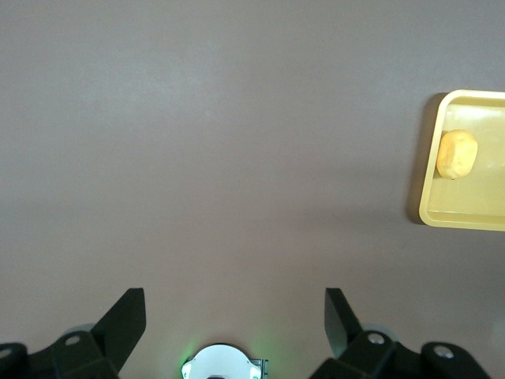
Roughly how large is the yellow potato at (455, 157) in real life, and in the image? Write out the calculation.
True size ≈ 9.1 cm
Opposite edges: (452, 178), (461, 130)
Apparent size = √((461 − 452)² + (178 − 130)²) = 49 px
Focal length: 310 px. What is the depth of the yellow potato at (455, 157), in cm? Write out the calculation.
Distance = focal length × true size / apparent size = 310 × 9.1 / 49 = 57.6 cm
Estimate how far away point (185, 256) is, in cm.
67.2
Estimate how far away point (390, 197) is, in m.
0.63
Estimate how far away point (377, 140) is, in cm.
60.3
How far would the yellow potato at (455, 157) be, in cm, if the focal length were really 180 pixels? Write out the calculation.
Distance = focal length × true size / apparent size = 180 × 9.1 / 49 = 33.4 cm
